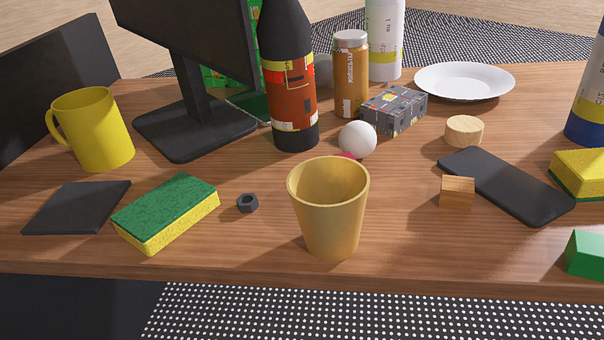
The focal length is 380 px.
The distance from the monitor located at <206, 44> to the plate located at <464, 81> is 51 cm.
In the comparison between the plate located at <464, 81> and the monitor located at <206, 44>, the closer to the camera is the monitor.
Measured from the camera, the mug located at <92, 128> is 58 cm away.
